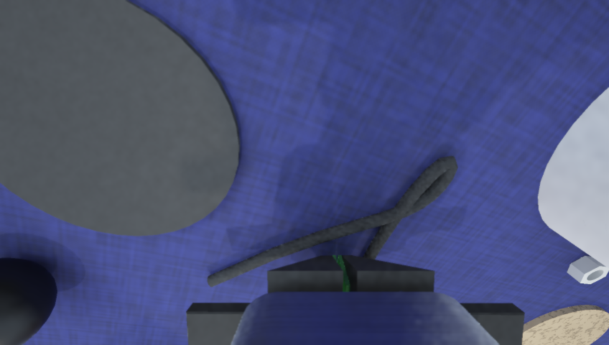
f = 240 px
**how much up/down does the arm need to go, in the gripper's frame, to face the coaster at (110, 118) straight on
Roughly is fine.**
Estimate: 0.07 metres up.

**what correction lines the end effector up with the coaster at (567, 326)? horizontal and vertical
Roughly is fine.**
0.20 metres to the right and 0.08 metres down, then it's aligned.

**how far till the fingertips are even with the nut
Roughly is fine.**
0.02 metres along the approach axis.

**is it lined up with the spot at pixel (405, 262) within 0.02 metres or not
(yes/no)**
no

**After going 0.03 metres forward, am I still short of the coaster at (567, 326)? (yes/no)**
yes

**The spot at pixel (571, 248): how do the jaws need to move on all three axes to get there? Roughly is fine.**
The spot at pixel (571, 248) is 0.15 metres to the right, 0.00 metres up and 0.02 metres forward.

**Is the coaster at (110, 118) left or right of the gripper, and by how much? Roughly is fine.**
0.08 metres to the left to line up with the coaster at (110, 118).

